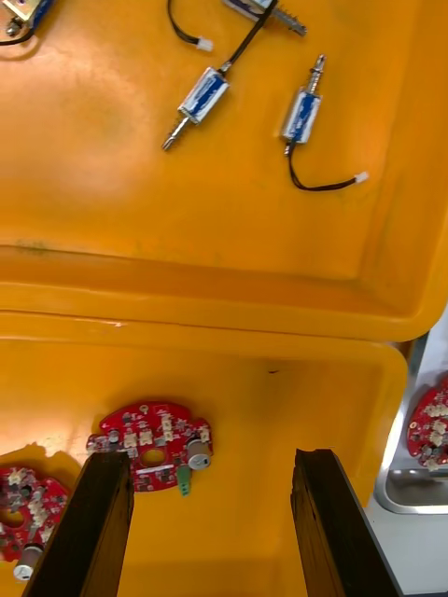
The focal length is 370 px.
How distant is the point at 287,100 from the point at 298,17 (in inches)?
1.84

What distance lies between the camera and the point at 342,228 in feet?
0.855

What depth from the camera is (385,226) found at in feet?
0.817

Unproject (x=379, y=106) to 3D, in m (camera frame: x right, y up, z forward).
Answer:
(0.109, 0.122, 0.242)

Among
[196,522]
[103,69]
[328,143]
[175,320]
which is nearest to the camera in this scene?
[175,320]

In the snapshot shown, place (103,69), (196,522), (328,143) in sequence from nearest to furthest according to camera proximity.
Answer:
1. (103,69)
2. (328,143)
3. (196,522)

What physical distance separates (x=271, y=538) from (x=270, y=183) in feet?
1.016

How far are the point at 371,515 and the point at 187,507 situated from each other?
6.87 inches

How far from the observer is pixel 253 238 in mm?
254

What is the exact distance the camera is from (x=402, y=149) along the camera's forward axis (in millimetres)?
239

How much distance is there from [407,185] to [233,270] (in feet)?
0.408

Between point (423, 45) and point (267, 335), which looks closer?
point (267, 335)

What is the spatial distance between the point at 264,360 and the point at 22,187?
20.2cm

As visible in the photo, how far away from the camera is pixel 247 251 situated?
10.05 inches

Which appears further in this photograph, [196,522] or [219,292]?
[196,522]

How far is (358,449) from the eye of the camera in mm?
237

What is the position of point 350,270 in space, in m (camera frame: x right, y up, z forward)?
(0.100, 0.014, 0.270)

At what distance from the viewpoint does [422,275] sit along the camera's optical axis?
0.211 m

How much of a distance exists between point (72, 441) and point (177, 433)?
0.080 meters

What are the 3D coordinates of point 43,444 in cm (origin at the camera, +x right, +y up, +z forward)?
(-12.8, -11.6, 27.1)

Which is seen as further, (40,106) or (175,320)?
(40,106)

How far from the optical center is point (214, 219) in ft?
0.808

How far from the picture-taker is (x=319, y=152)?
0.244 m
